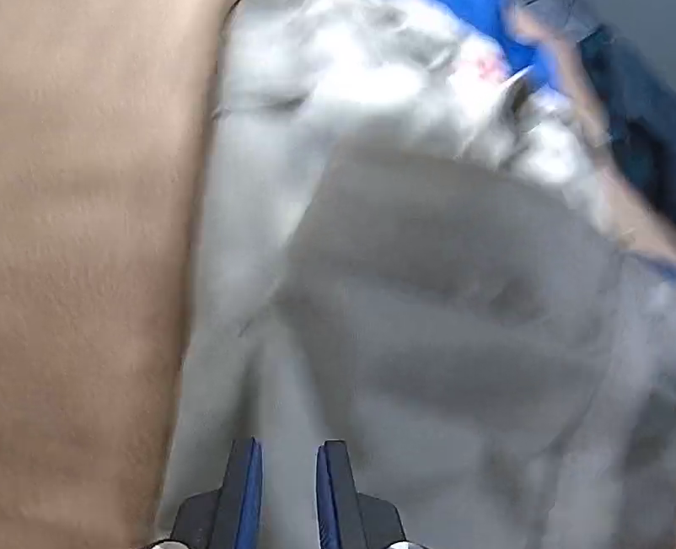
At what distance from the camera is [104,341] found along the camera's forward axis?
0.576 ft

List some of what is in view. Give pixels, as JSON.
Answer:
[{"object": "garment", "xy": [419, 314]}]

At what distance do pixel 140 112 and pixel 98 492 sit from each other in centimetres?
16.7

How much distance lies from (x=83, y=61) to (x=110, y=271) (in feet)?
0.410

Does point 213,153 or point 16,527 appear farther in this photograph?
point 213,153

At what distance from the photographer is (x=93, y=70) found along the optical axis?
225 mm

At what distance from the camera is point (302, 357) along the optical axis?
16.6 centimetres

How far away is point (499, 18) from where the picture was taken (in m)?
0.456

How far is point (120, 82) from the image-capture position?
225mm

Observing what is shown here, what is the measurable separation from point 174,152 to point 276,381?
0.120 m

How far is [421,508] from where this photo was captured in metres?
0.165

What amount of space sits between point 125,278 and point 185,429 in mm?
67

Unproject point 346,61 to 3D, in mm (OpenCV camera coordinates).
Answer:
(6, -111, 253)

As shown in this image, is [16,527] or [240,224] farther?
[240,224]

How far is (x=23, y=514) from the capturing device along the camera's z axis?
13.7 centimetres

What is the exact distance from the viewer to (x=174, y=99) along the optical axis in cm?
23.0

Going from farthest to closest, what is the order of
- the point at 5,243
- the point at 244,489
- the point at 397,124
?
the point at 397,124
the point at 5,243
the point at 244,489

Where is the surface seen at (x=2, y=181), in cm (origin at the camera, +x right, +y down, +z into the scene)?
(-14.5, -4.5, 18.9)
